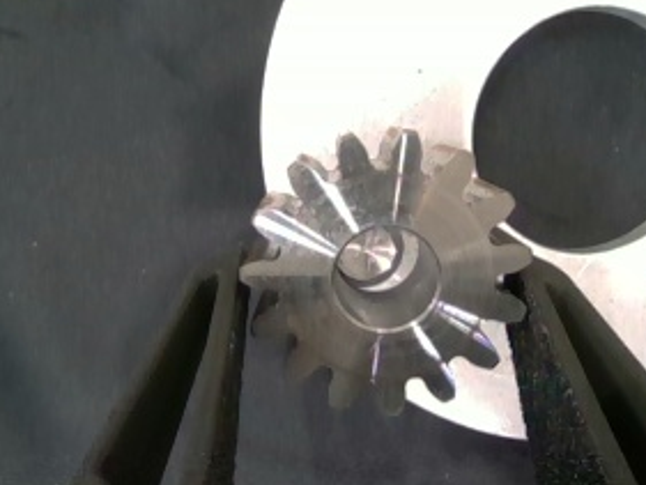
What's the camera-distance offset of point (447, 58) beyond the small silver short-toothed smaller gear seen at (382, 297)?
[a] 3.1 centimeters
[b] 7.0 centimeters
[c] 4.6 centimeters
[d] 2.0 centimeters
[c]
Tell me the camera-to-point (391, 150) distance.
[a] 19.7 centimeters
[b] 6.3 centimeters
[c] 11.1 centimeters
[c]
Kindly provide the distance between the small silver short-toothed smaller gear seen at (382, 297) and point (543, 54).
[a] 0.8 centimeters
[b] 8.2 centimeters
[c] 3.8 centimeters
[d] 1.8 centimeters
[b]
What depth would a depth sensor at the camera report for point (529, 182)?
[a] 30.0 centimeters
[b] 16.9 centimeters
[b]
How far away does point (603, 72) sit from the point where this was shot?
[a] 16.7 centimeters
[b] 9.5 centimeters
[a]
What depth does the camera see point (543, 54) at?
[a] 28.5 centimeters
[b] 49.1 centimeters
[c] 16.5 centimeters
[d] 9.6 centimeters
[c]
